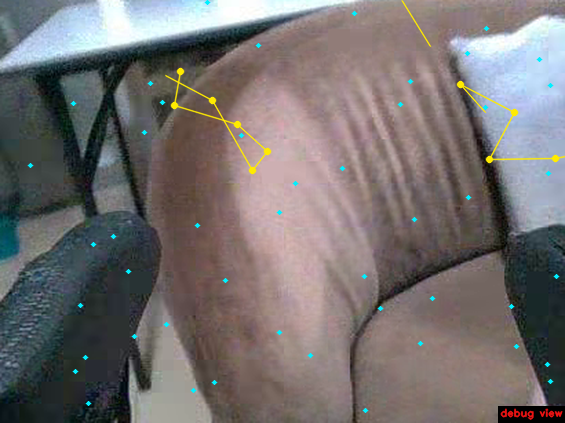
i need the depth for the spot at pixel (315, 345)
That's 0.508 meters.
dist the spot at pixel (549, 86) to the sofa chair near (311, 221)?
approx 0.323 meters
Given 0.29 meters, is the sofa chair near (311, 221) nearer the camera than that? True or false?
false
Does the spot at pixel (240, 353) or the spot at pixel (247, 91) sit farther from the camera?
The farther one is the spot at pixel (247, 91).
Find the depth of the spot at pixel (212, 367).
It's about 0.470 meters away.
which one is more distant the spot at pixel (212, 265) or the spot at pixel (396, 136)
The spot at pixel (396, 136), it's more distant.
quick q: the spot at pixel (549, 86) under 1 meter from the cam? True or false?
true
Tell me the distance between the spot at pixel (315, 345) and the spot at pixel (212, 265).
approx 0.117 meters
